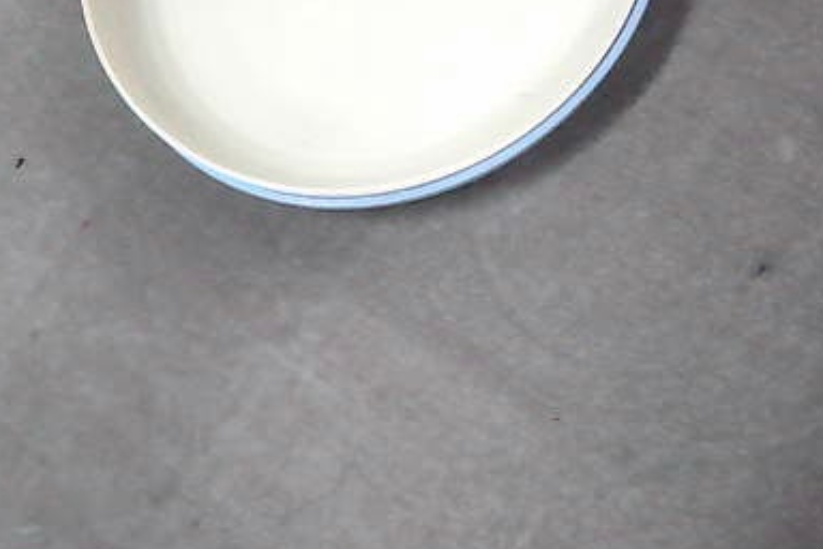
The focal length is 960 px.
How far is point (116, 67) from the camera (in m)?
0.354
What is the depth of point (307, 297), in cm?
34.6
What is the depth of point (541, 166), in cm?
33.4
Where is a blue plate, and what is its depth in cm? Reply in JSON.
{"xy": [607, 65], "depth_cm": 31.0}
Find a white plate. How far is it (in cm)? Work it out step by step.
Pixel: (358, 13)
Opposite edges: (88, 33), (633, 33)
Size in pixels = 633 - 88 = 545 px
Physical size: about 19.0 cm
Depth = focal length * physical size / size in pixels = 960 * 19.0 / 545 = 33.5 cm
